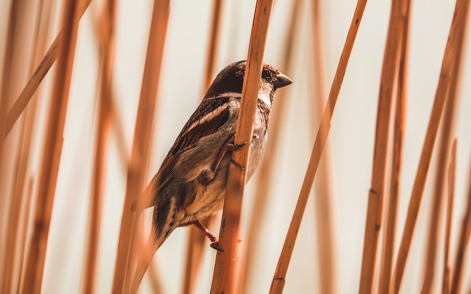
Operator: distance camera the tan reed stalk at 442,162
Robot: Approx. 45.8 cm
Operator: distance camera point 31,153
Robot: Approx. 44.3 cm
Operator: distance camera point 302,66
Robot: Approx. 51.4 cm
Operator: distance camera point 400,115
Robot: Approx. 46.2 cm
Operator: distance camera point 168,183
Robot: Approx. 53.7 cm
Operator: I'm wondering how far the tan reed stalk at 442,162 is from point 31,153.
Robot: Approx. 23.1 cm
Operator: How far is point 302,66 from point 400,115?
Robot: Approx. 8.1 cm
